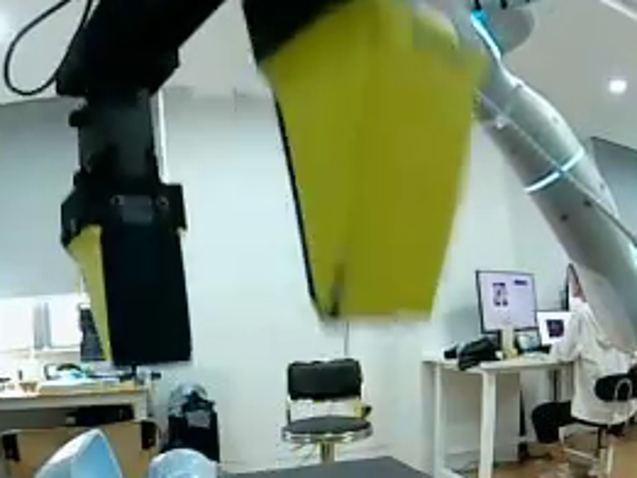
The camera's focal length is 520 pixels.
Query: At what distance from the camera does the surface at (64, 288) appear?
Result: 2576 mm
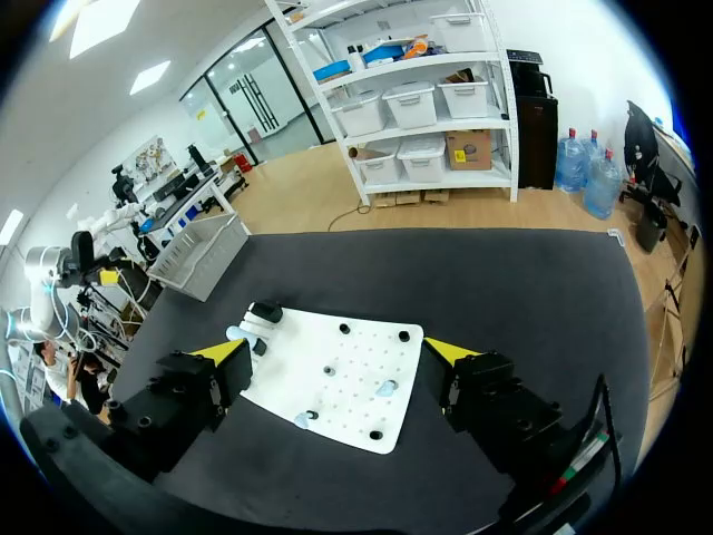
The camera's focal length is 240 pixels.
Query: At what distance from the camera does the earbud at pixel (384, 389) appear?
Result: 228 mm
